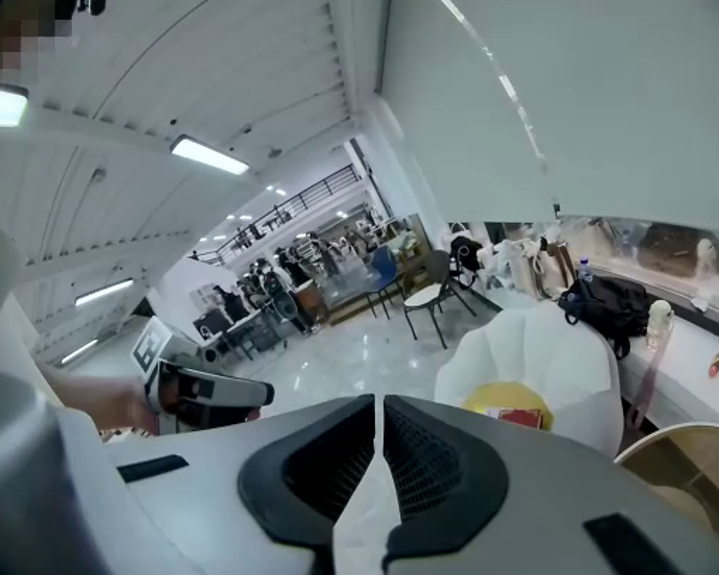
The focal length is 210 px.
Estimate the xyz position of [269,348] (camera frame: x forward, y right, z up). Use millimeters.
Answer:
(4029, -1792, -1206)

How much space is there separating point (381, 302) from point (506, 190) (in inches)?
89.31

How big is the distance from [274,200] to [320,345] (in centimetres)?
342.6

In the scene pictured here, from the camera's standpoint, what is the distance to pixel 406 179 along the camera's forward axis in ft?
8.06

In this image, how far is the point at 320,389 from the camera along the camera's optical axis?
2.05m

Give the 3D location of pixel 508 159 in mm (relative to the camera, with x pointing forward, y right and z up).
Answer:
(919, 811, 723)

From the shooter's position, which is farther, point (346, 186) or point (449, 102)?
point (346, 186)

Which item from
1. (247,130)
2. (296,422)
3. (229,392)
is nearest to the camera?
(296,422)

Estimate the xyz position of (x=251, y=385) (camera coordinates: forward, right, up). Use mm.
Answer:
(185, -105, -93)

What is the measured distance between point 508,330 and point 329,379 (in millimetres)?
1826

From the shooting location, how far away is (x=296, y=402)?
80.93 inches

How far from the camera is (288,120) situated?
7.773 feet

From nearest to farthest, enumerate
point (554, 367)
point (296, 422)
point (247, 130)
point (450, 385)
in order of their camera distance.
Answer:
point (296, 422) < point (554, 367) < point (450, 385) < point (247, 130)

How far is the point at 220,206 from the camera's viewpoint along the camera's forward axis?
359.0 centimetres

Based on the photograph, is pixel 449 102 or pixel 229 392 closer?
pixel 229 392

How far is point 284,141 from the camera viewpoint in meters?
2.83

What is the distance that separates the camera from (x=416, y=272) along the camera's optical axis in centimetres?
198.1

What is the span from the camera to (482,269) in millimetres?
1574

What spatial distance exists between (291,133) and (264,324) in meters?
3.42

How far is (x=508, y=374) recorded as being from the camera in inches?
32.75

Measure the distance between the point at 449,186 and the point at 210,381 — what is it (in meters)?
2.21

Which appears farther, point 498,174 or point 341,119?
point 341,119

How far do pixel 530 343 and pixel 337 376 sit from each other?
183.2cm
